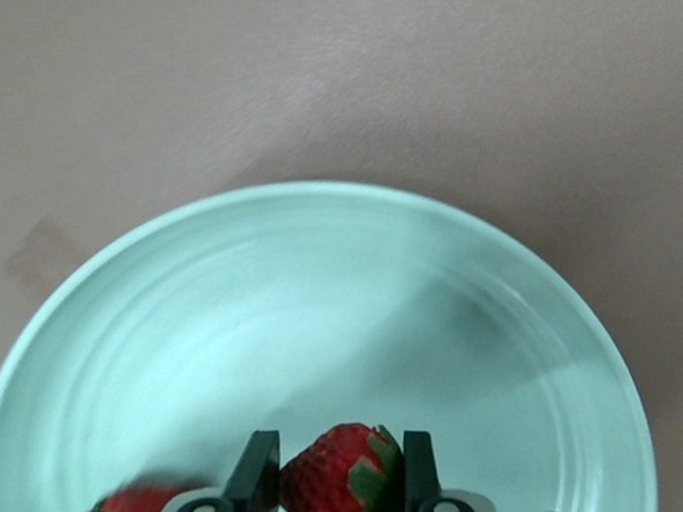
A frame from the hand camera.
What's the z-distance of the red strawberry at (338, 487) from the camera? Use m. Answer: around 0.141 m
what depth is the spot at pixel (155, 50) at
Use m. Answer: around 0.177 m
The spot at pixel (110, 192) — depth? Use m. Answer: around 0.184 m
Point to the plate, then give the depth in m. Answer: (343, 286), 0.180 m
